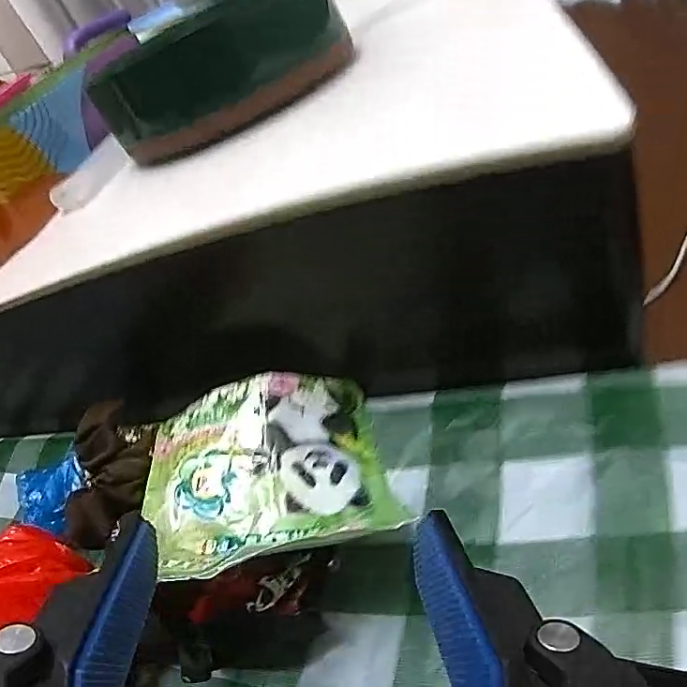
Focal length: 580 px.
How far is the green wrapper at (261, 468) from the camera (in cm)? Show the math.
Physical span ≈ 9.3 cm
Endpoints: (143, 500), (372, 440)
Apparent span = sqrt((372 - 143)^2 + (500 - 440)^2) = 237 px
Distance = focal length * physical span / apparent span = 580 * 9.3 / 237 = 22.8 cm
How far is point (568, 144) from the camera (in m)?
0.14
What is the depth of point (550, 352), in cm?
19.9
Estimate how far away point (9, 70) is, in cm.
154.3
